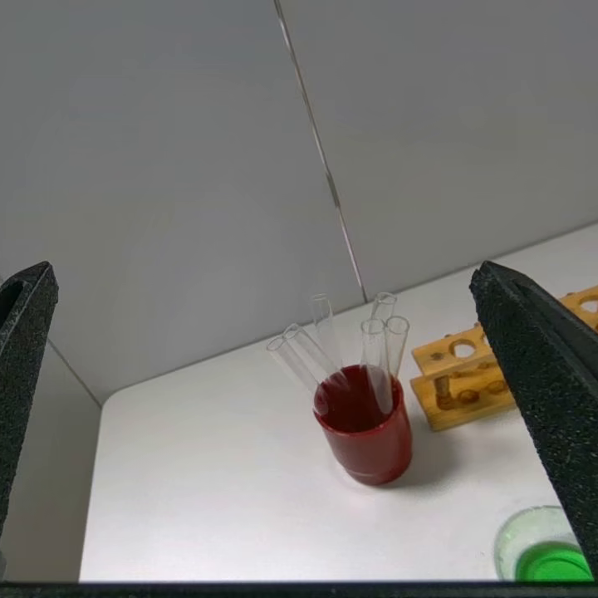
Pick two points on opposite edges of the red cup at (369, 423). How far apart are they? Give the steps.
Physical span ≈ 11.1 cm
Endpoints: (343, 369), (396, 478)
Span in pixels = √((396 − 343)² + (478 − 369)²) = 121 px
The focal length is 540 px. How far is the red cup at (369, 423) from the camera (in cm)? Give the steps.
Distance = focal length × physical span / span in pixels = 540 × 11.1 / 121 = 49.5 cm
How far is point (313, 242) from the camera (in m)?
0.646
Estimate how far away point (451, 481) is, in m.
0.485
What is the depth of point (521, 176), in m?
0.609
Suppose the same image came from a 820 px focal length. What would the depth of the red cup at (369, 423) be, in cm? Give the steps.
Distance = focal length × physical span / span in pixels = 820 × 11.1 / 121 = 75.2 cm
